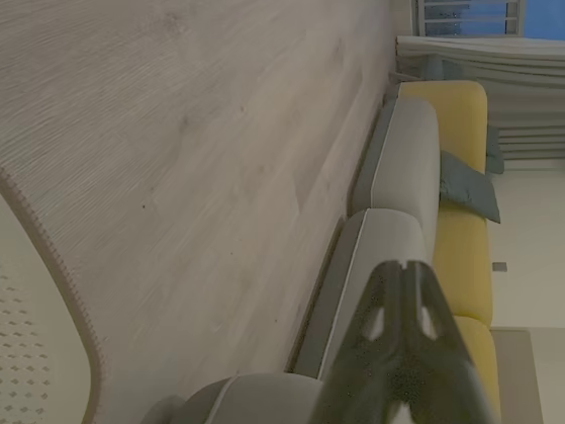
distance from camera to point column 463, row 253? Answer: 254cm
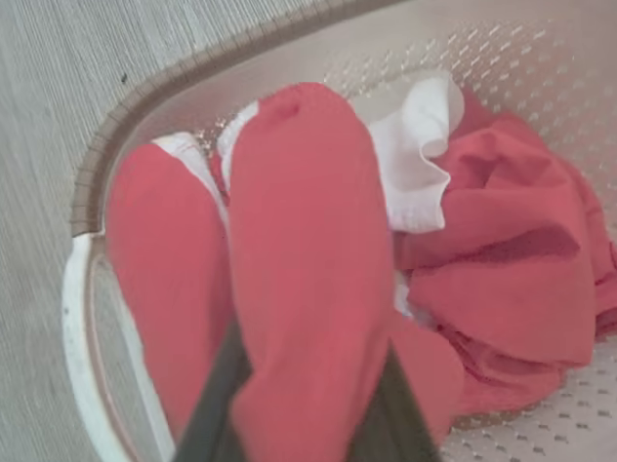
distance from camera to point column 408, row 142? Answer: 23cm
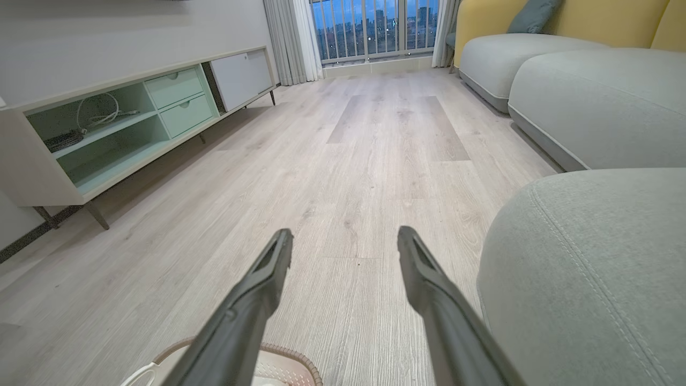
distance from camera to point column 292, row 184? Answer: 122cm
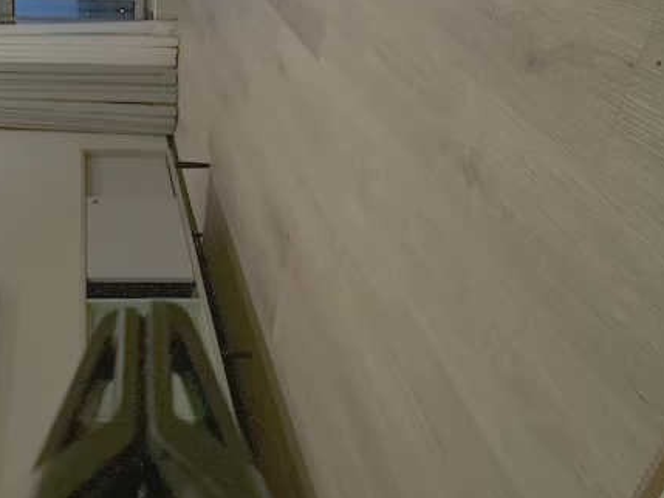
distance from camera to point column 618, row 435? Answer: 84cm
